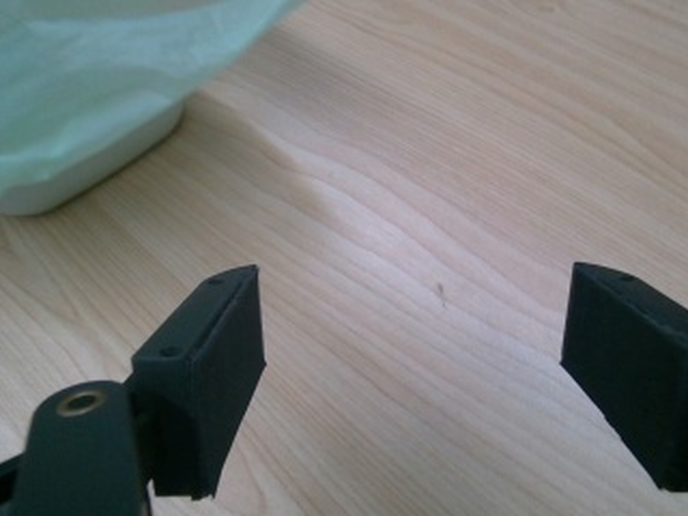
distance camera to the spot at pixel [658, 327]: 7.1 centimetres
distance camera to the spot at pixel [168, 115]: 22.9 centimetres
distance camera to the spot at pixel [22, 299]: 19.5 centimetres
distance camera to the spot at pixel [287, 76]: 25.3 centimetres
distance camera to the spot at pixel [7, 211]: 20.6 centimetres
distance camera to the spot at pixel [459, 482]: 15.6 centimetres
